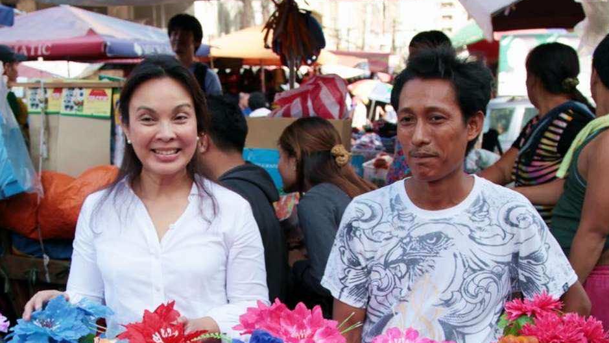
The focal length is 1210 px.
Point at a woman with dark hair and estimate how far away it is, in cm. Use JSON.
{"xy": [165, 217], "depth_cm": 241.2}
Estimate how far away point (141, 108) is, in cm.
231.8
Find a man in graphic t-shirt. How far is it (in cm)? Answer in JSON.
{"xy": [443, 226], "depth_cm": 227.7}
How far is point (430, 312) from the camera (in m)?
2.28
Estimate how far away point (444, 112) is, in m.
2.21
